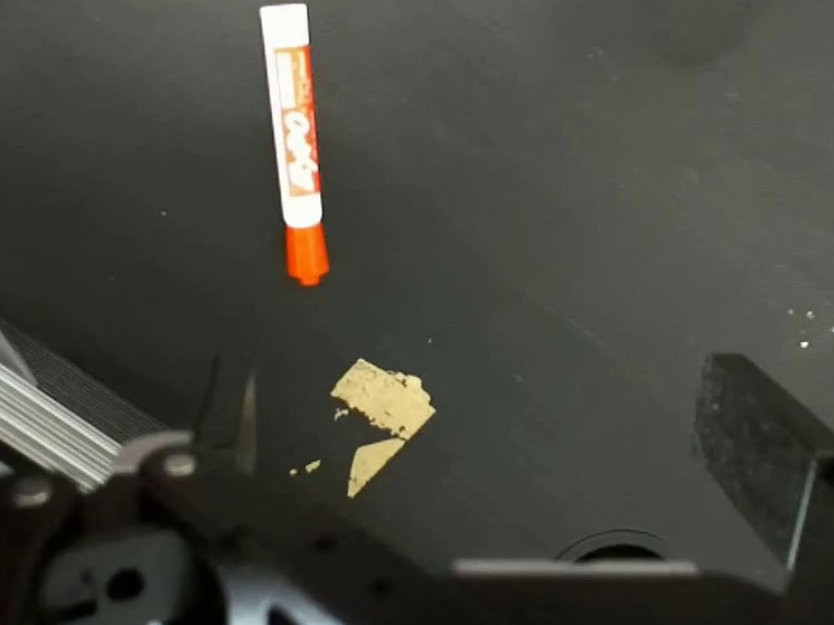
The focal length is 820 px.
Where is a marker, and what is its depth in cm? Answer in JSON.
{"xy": [297, 126], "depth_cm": 35.8}
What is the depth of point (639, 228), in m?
0.40
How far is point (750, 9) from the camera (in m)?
0.37
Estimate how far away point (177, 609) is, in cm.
11.6
